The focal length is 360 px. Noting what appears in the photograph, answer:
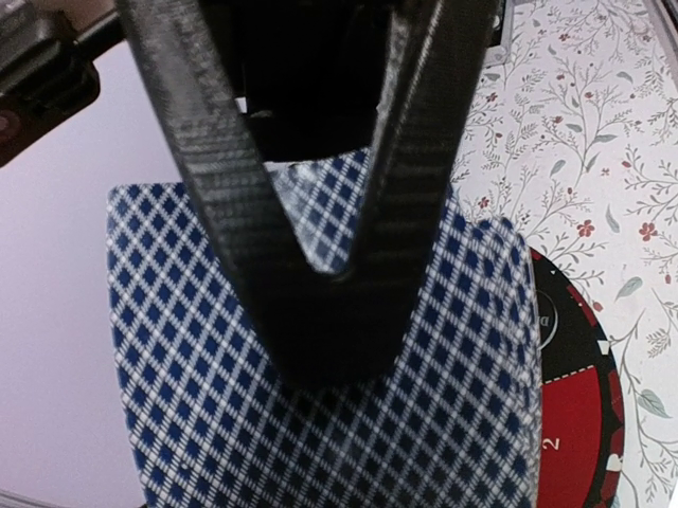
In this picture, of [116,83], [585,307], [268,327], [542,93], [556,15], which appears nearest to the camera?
[268,327]

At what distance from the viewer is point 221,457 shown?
4.6 cm

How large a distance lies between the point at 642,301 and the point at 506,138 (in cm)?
25.4

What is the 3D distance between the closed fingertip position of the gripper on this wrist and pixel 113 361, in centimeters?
58.8

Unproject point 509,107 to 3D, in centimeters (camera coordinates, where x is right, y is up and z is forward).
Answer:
(22.8, 18.7, 41.4)

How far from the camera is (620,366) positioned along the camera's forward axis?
0.213 meters

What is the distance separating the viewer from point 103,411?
0.499m

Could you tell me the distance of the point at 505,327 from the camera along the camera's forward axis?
4.9cm

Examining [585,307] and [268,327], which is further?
[585,307]

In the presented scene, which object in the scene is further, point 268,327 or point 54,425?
point 54,425

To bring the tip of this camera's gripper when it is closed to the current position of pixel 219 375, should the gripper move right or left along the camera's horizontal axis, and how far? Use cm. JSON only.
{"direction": "left", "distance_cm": 1.8}

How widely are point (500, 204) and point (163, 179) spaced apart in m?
0.536

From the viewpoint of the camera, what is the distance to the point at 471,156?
423 mm

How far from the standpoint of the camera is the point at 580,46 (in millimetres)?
370

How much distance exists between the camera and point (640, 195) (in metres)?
0.254

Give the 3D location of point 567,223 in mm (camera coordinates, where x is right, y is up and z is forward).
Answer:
(224, 24, 301)

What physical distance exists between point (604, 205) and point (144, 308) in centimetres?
36.9

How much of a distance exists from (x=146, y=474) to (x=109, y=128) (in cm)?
63.2

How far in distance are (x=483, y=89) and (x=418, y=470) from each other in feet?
1.754

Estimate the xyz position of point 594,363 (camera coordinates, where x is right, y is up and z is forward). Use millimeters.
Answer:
(207, -92, 228)

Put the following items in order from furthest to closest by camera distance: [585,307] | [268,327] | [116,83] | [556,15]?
[116,83], [556,15], [585,307], [268,327]

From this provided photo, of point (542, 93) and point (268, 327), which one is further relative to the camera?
point (542, 93)

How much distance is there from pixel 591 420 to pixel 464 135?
371 millimetres

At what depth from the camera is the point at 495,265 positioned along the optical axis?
52 mm

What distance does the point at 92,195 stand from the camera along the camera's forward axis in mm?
496

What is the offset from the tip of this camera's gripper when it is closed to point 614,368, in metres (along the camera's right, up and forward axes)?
(0.219, -0.042, 0.121)

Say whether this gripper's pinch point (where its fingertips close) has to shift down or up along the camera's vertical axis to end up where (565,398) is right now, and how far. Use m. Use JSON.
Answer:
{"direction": "down", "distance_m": 0.068}
